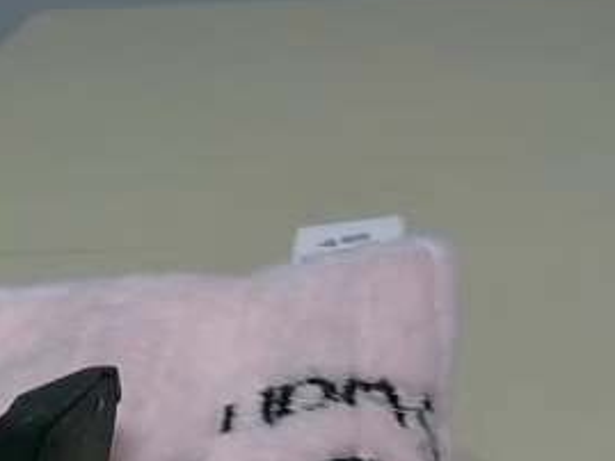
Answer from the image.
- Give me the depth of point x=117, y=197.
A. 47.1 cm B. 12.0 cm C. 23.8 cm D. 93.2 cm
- A
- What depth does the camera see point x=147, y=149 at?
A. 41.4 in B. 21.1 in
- B
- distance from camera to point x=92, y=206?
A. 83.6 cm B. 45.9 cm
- B
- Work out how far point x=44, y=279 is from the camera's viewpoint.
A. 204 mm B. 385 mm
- B
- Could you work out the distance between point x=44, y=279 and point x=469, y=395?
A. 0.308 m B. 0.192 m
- B
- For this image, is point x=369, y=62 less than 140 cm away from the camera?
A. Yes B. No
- A
